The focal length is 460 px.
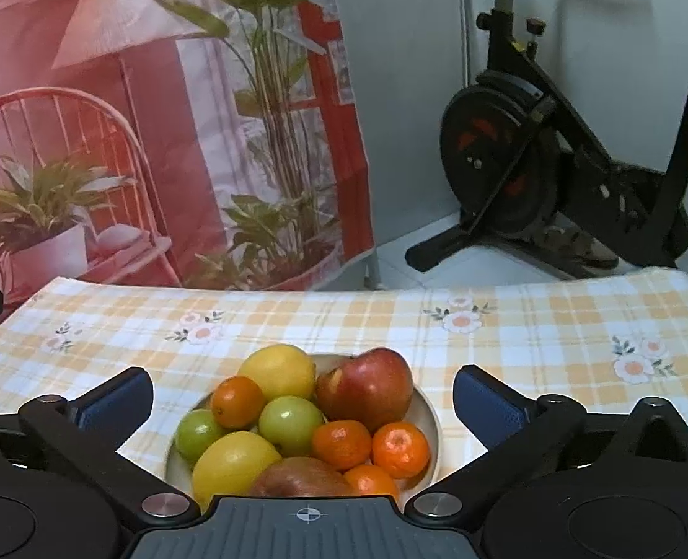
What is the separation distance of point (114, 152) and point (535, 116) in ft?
3.17

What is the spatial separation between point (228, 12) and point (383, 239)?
0.95 metres

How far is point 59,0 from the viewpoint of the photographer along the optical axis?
52.4 centimetres

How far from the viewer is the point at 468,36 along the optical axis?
4.637ft

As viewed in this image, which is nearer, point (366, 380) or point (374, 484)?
point (374, 484)

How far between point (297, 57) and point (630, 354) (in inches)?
31.75

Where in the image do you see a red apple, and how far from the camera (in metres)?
(367, 388), 0.299 metres

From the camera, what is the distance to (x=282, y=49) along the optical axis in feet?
2.73

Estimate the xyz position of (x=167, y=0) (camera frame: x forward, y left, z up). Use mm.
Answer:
(647, 295, 480)

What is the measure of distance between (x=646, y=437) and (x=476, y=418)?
1.91 inches

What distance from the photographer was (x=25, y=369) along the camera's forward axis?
448 millimetres

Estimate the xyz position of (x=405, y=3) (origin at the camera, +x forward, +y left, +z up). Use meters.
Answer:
(1.275, -0.213, 0.871)

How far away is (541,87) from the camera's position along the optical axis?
1.03 meters

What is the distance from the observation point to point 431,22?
4.414 feet

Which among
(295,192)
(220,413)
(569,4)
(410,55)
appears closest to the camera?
(220,413)

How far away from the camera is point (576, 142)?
100.8 cm

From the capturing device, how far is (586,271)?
4.050 ft

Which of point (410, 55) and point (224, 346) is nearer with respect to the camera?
point (224, 346)
